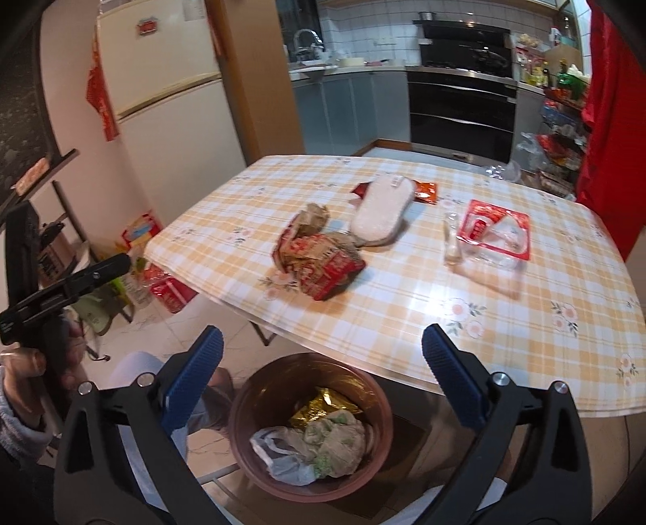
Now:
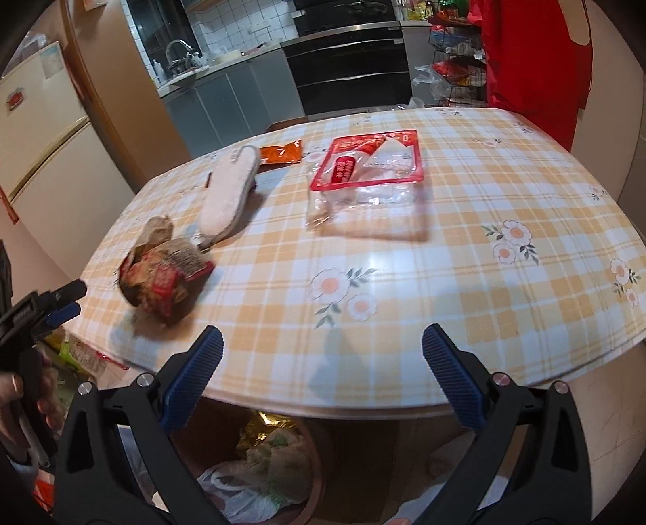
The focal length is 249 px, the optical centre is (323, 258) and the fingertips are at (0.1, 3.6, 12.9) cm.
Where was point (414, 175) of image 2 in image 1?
[523, 255]
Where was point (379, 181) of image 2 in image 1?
[500, 249]
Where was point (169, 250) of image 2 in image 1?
[338, 241]
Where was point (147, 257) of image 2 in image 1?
[319, 239]
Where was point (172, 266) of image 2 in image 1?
[348, 256]
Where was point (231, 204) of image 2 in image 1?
[389, 222]
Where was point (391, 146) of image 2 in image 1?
[507, 220]
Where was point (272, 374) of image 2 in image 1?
[412, 358]
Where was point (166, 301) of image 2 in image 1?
[332, 281]
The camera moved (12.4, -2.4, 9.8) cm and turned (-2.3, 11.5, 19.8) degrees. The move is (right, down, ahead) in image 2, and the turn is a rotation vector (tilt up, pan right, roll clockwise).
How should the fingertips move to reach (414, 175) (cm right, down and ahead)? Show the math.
Match in image 1: (523, 255)
Lens distortion: too large to triangulate
Depth ≈ 23.2 cm
Right of the camera ≈ 9.2 cm
Down from the camera ≈ -8.4 cm
From the fingertips = (right, down, depth) - fingertips = (9.2, -8.4, 23.2) - (0.1, 3.6, 12.9) = (9.1, -12.0, 10.3) cm
If I closed now, would that point be between the fingertips? no
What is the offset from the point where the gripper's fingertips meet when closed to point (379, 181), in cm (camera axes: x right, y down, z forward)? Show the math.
Match in image 1: (500, 249)
Lens distortion: too large to triangulate
Depth ≈ 23.8 cm
Right of the camera ≈ 5.6 cm
Down from the camera ≈ -7.8 cm
From the fingertips = (right, down, depth) - fingertips = (5.6, -7.8, 23.8) - (0.1, 3.6, 12.9) = (5.5, -11.4, 10.9) cm
If I closed now, would that point be between the fingertips? no
